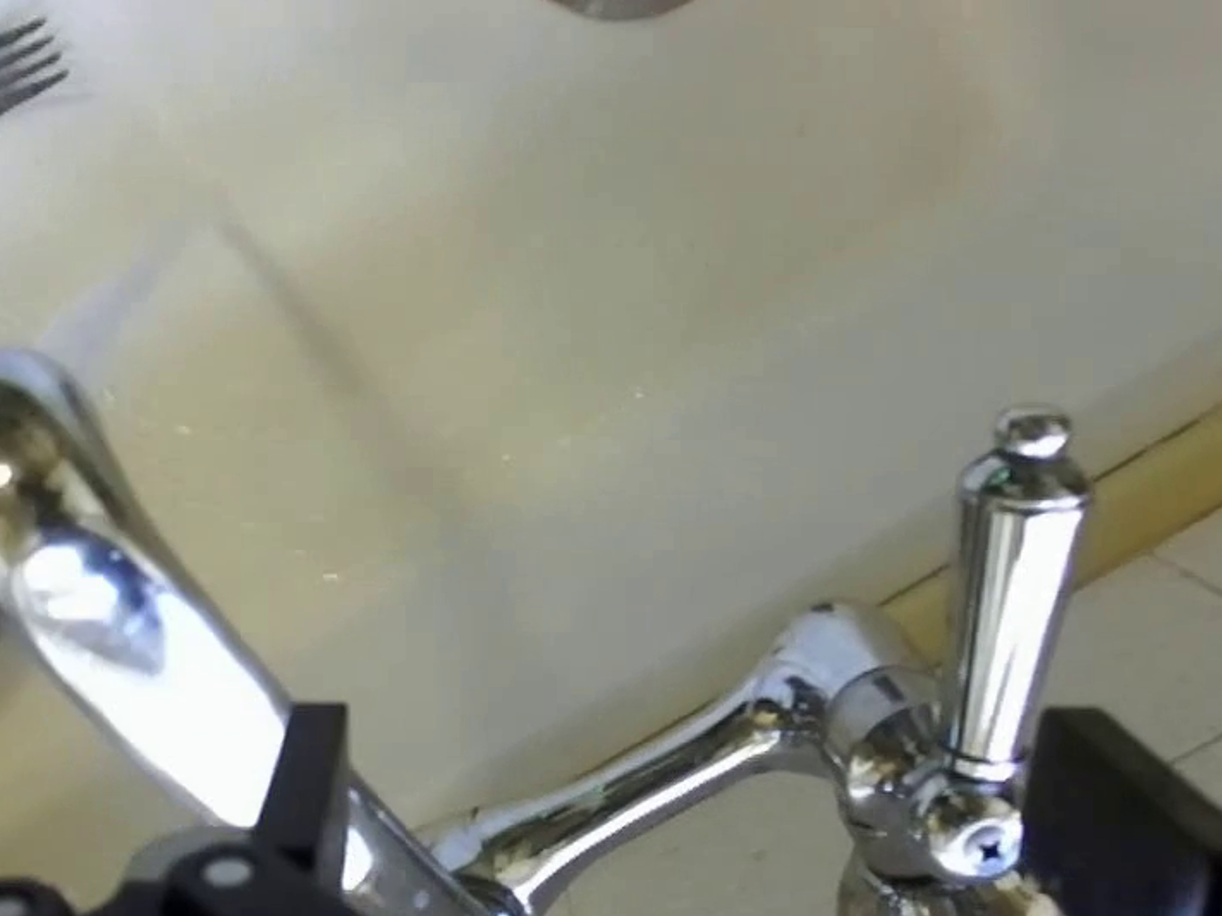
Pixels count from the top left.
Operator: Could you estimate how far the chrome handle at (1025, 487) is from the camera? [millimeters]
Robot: 195 mm
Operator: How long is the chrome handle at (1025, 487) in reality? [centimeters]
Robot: 6.3 cm
